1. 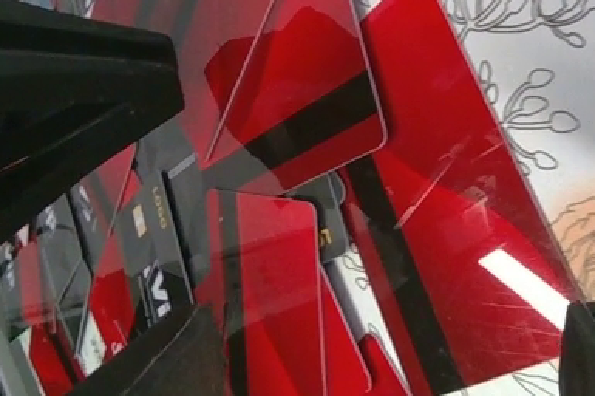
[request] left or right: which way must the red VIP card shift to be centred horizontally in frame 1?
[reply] left
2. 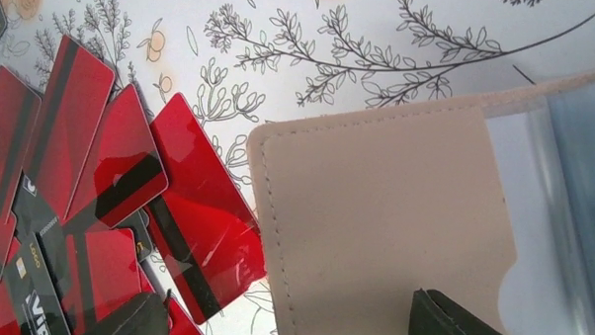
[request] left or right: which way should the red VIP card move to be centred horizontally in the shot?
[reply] right
